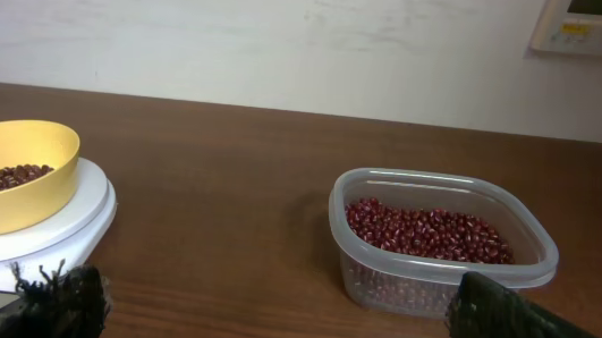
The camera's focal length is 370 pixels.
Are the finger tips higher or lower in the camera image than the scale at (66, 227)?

Lower.

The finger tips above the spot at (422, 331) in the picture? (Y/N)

Y.

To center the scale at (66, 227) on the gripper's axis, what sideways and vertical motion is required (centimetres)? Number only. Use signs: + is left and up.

17.6, -10.6

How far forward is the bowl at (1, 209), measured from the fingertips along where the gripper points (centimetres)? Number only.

14.5

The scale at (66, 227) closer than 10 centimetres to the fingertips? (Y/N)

N.

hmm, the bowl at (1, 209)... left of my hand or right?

left

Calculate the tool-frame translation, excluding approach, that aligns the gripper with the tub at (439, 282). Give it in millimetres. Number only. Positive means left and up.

-101, -104

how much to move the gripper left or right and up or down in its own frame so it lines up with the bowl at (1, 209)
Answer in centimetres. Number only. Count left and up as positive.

20.0, -7.3

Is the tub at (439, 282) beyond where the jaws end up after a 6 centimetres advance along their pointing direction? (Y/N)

Y.

